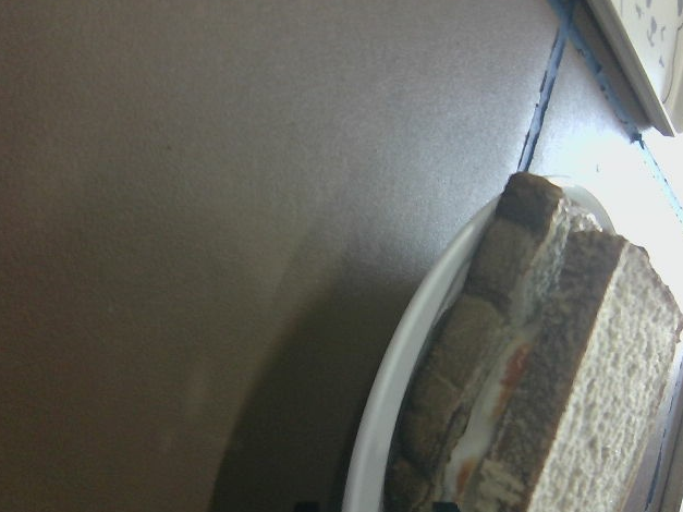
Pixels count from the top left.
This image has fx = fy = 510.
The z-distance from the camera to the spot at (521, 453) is 14.2 cm.
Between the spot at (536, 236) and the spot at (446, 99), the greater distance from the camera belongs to the spot at (446, 99).
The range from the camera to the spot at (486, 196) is 21.4 cm.
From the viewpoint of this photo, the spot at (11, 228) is 10.0 cm away.
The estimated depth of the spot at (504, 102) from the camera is 21.3 cm.
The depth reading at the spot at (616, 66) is 28.5 cm.
